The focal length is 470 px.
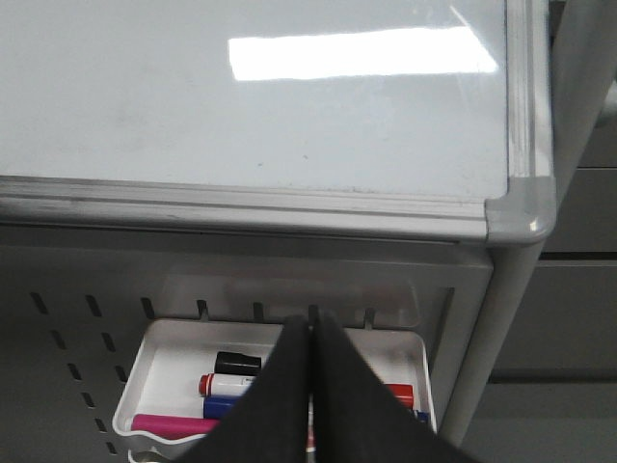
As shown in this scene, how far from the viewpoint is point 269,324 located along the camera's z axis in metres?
0.351

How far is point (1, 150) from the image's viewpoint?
0.752ft

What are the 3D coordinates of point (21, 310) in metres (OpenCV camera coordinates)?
(-0.214, 0.065, 0.351)

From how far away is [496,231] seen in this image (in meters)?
0.216

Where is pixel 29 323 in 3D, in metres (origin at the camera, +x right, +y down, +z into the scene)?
(-0.215, 0.077, 0.361)

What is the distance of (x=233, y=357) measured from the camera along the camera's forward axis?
0.341 meters

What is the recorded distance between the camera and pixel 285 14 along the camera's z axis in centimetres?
23.8

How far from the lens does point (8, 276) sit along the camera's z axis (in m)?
0.326

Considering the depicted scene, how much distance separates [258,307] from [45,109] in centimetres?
18.3

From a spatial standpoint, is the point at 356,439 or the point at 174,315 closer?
the point at 356,439

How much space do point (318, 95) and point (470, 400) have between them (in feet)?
0.889

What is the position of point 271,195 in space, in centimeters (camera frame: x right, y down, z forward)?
(-1.9, -1.2, 22.2)

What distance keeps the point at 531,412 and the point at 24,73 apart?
126.6 cm

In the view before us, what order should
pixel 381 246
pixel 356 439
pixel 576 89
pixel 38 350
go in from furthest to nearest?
pixel 38 350 > pixel 381 246 > pixel 576 89 > pixel 356 439

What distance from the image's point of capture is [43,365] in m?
0.397

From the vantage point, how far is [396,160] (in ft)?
0.741

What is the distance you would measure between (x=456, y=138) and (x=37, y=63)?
210mm

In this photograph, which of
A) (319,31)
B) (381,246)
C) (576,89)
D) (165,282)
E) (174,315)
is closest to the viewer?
(576,89)

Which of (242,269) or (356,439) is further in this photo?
(242,269)

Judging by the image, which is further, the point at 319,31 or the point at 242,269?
the point at 242,269

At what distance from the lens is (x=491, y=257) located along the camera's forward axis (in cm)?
28.8

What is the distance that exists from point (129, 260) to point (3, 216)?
8.6cm

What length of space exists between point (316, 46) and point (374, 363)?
225mm
